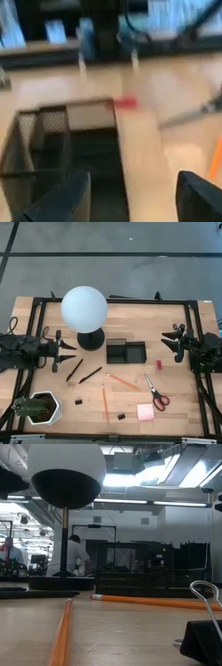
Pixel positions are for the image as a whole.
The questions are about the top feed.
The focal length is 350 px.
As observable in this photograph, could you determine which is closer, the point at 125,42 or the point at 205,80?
the point at 205,80

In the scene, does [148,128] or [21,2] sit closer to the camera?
[148,128]

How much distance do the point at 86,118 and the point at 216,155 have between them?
0.18 metres

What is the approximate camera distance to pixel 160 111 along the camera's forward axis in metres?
0.53

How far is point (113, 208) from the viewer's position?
355mm

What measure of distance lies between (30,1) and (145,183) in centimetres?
75.0

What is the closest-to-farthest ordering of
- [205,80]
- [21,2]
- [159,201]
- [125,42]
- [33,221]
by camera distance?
[33,221] → [159,201] → [205,80] → [125,42] → [21,2]

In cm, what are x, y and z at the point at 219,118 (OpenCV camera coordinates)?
(15.4, 1.1, 50.0)

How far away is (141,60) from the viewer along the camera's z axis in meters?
0.71

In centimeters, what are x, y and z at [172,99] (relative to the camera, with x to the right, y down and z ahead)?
(9.7, -1.8, 56.1)

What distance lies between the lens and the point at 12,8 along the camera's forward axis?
3.238 feet

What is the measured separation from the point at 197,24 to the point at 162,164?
1.261 feet

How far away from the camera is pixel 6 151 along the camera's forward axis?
0.986ft

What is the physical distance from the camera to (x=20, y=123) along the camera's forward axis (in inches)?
13.99

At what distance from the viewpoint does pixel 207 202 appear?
8.1 centimetres

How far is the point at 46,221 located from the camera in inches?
2.74

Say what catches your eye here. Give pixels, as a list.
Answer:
- organizer (68,163)

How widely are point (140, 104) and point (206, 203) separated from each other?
47.7 centimetres
